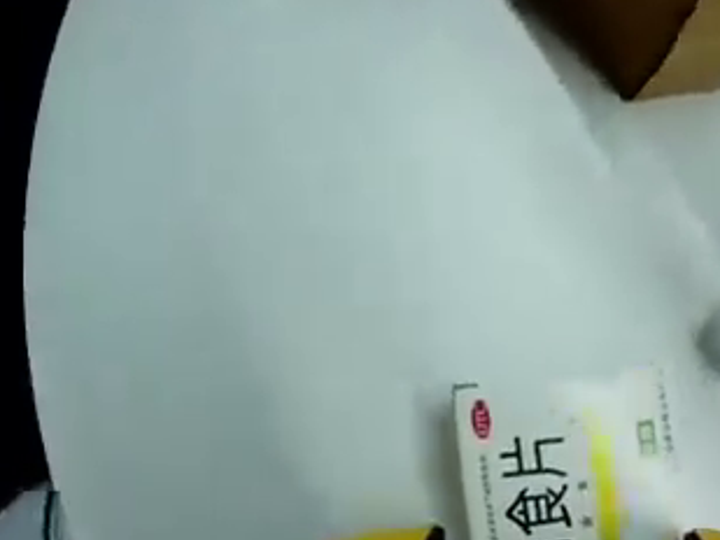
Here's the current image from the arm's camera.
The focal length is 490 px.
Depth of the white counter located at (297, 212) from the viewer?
Approximately 18.5 cm.
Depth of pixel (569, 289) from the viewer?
Approximately 16.0 cm.
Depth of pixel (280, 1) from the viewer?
Approximately 23.5 cm.
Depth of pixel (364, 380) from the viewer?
Approximately 16.0 cm.
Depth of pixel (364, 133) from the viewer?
Approximately 19.4 cm.
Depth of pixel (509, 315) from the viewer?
Approximately 16.0 cm.
